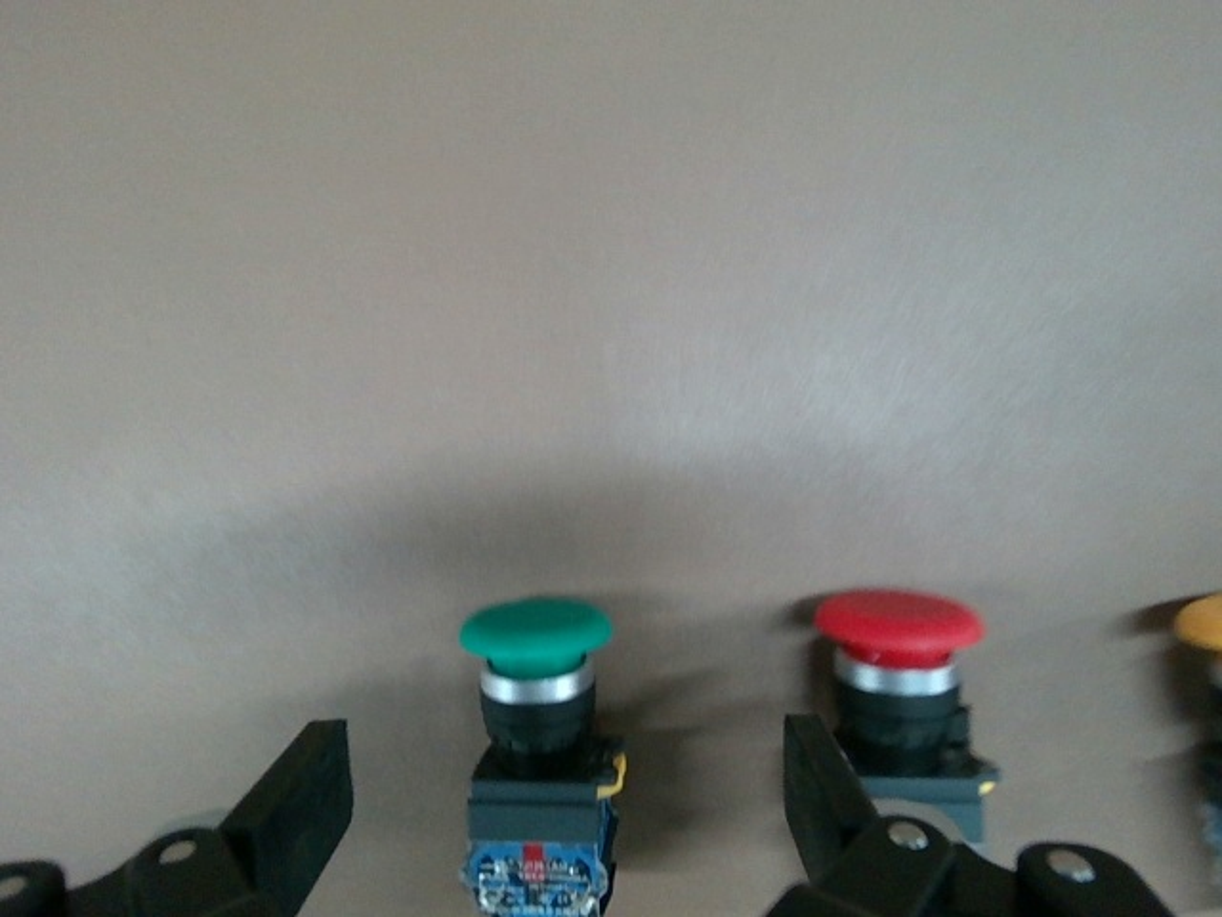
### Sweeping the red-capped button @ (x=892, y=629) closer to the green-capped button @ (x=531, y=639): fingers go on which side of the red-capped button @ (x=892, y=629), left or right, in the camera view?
right

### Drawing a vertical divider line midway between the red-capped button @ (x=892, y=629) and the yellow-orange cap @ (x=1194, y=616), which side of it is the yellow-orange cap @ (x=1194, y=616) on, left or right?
right

